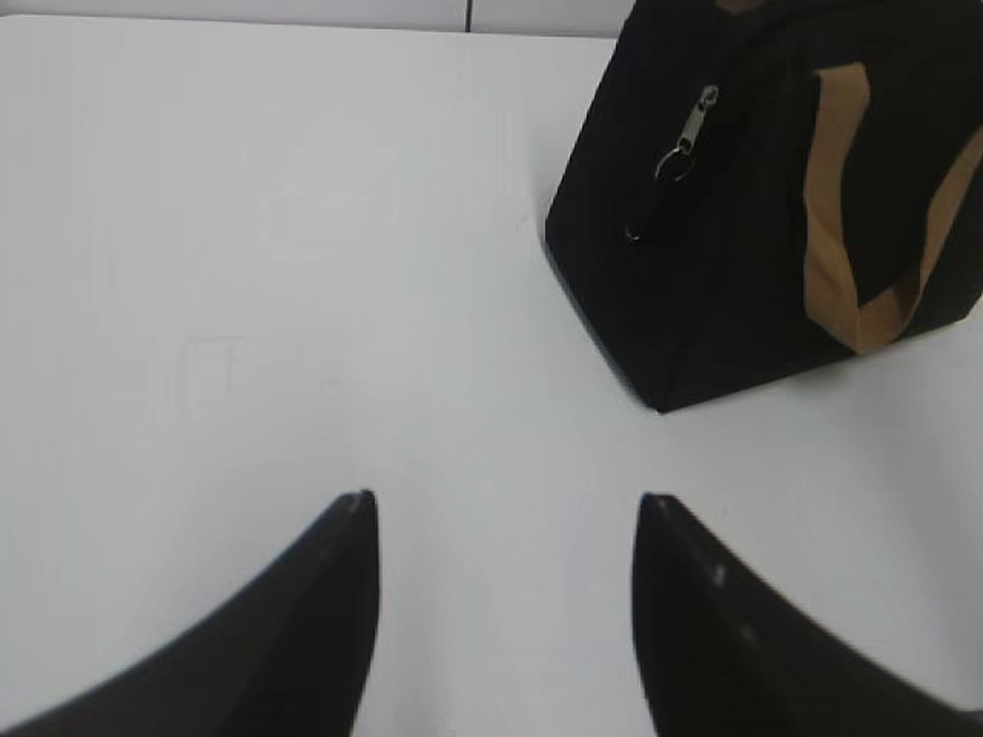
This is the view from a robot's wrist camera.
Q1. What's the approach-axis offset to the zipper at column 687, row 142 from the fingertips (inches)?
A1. 10.8

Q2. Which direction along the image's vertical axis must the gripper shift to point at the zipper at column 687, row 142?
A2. up

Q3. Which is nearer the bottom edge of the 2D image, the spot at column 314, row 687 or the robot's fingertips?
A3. the spot at column 314, row 687

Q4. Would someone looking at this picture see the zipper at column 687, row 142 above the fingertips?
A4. yes

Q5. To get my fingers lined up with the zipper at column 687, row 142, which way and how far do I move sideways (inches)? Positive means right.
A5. 3.5

